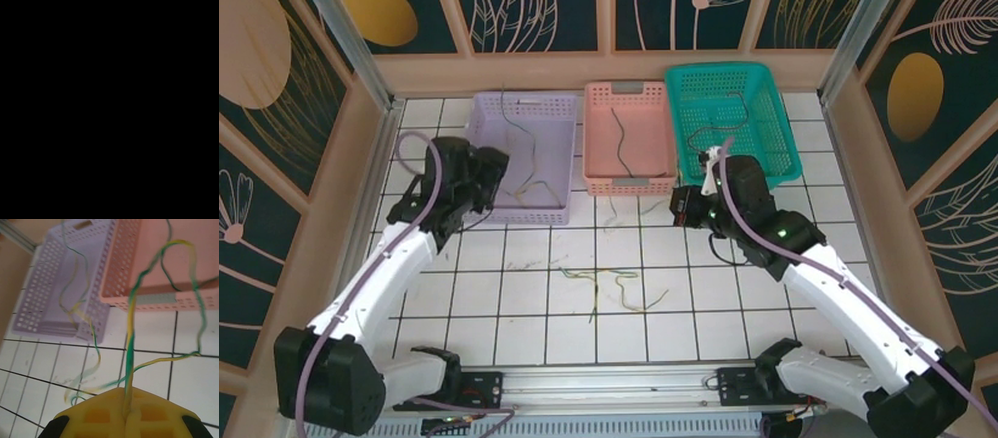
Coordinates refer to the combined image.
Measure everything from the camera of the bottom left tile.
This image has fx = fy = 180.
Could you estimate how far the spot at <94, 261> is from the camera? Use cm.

51 centimetres

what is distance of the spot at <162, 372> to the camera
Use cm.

31 centimetres

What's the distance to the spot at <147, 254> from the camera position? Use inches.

16 inches

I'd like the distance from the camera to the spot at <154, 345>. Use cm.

34 centimetres

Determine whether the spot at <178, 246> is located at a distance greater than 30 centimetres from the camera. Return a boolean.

True

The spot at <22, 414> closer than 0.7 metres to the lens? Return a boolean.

True

